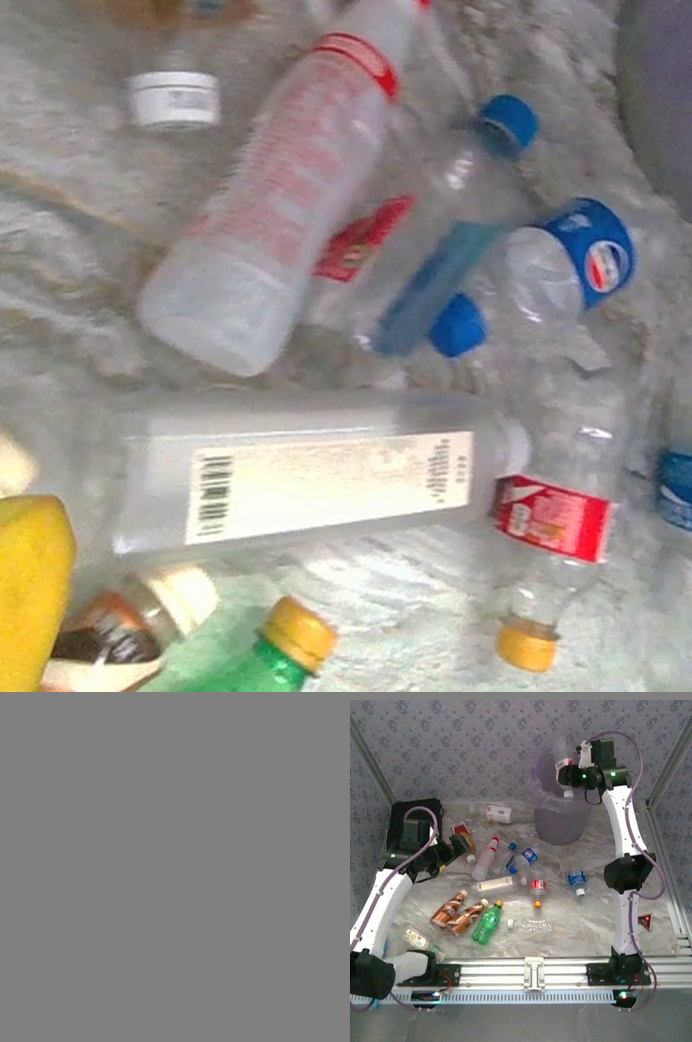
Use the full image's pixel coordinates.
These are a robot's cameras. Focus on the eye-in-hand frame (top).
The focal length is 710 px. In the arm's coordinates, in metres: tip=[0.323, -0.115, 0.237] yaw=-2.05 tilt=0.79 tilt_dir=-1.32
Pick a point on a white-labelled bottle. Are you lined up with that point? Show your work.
White-labelled bottle: pixel (304, 484)
Going straight down, the gripper lands at: (77, 379)
Error right in the image ~ 0.069 m
Error up in the image ~ -0.039 m
Image right, in the arm's axes = (cos(yaw), sin(yaw)) = (cos(-2.05), sin(-2.05)) = (-0.461, -0.887)
Image up, in the arm's axes = (-sin(yaw), cos(yaw)) = (0.887, -0.461)
Move = error right * image right + error up * image up = 0.069 * (-0.461, -0.887) + (-0.039) * (0.887, -0.461) = (-0.066, -0.043) m
New position = tip + move = (0.323, -0.115) + (-0.066, -0.043) = (0.257, -0.158) m
Length of the move = sqrt((-0.066)**2 + (-0.043)**2) = 0.079 m
Lined up (within 0.02 m)? 0.079 >= 0.02, so no
